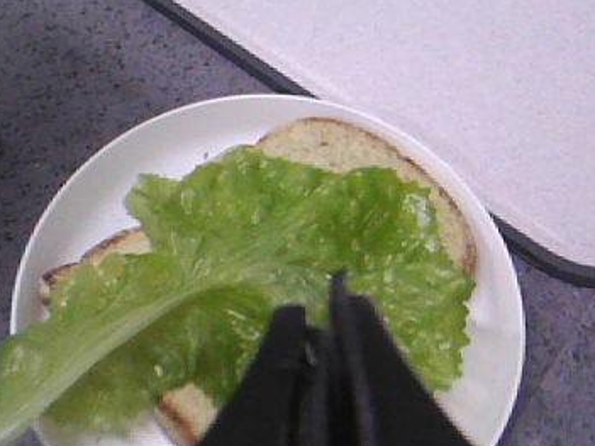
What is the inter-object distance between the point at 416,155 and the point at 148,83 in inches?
4.96

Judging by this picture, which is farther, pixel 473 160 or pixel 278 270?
pixel 473 160

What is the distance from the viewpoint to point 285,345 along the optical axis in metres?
0.10

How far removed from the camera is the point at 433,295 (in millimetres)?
286

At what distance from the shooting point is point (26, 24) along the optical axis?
387 mm

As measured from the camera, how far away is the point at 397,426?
0.08 meters

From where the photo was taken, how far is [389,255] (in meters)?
0.30

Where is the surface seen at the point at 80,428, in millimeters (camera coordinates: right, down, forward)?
(-68, 64, 272)

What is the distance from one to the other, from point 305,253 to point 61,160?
0.12 meters

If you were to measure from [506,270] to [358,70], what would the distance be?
119 mm

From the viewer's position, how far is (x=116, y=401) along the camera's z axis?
275mm

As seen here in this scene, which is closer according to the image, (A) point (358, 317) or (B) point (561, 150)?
(A) point (358, 317)

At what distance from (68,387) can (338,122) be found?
0.15m

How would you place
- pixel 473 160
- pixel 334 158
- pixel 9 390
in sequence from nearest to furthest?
1. pixel 9 390
2. pixel 334 158
3. pixel 473 160

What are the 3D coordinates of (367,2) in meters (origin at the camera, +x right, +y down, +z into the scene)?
(0.034, -0.109, 0.403)

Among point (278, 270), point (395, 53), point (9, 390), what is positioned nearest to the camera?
point (9, 390)

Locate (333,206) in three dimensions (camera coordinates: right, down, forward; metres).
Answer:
(0.013, -0.006, 0.299)

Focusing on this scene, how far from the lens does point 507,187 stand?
13.91 inches

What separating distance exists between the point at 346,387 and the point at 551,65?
0.33 metres

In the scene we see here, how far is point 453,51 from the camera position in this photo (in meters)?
0.39

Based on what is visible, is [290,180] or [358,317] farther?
[290,180]

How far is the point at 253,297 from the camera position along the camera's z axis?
278 millimetres
